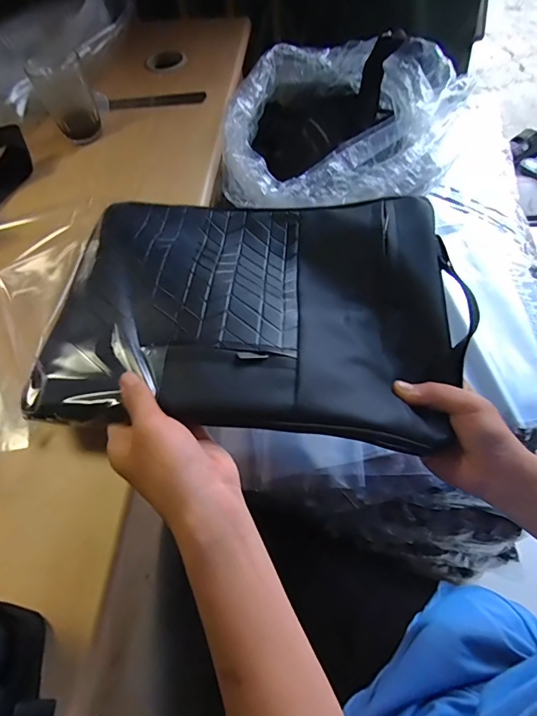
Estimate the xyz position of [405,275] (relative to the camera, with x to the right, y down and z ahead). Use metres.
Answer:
(0.125, -0.075, 0.387)

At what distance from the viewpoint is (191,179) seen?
1.756 ft

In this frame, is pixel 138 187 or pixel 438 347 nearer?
pixel 438 347

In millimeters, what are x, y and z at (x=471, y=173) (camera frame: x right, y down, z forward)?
(351, -318, 728)

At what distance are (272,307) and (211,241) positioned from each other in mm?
129

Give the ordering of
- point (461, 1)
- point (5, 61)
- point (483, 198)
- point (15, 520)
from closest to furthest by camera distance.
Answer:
point (15, 520)
point (5, 61)
point (483, 198)
point (461, 1)

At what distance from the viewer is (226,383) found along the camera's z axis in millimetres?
321

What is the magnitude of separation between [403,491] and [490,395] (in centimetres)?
15.9

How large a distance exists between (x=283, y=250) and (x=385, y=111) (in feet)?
1.469

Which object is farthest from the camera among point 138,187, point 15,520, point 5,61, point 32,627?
point 5,61

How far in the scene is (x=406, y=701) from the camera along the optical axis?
0.364 meters

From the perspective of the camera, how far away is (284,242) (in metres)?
0.461

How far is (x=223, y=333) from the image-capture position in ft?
1.150

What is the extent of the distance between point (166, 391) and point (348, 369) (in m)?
0.147

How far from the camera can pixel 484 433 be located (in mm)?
330

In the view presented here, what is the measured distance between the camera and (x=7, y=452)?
366 millimetres

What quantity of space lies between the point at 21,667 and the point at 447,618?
34.7 cm

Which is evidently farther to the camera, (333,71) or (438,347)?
(333,71)

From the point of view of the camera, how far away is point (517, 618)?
394 mm

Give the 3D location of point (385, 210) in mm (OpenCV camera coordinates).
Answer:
(117, -148, 424)

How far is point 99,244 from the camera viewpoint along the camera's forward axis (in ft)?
1.438

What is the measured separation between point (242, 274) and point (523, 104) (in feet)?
7.643

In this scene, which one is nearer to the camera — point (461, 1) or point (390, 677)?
point (390, 677)
